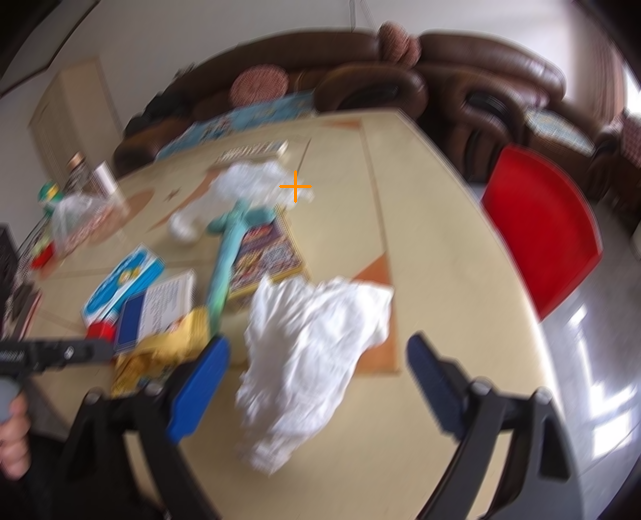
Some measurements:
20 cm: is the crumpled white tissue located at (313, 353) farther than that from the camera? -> No.
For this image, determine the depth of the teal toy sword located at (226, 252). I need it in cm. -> 17.9 cm or so.
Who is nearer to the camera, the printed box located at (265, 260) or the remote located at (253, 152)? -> The printed box, I think.
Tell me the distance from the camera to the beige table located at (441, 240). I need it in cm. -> About 19.4 cm from the camera.
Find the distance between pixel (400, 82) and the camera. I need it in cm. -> Close to 74.0 cm.
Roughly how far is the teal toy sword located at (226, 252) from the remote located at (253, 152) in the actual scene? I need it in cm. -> Estimated: 28.5 cm.
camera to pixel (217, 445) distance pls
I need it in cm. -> 11.2 cm, roughly.
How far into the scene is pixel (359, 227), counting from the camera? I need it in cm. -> The camera is 22.2 cm from pixel (359, 227).
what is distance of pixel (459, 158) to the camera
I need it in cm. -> 96.4 cm, roughly.
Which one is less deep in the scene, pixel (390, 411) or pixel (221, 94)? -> That would be pixel (390, 411).
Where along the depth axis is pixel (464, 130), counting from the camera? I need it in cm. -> 84.7 cm.
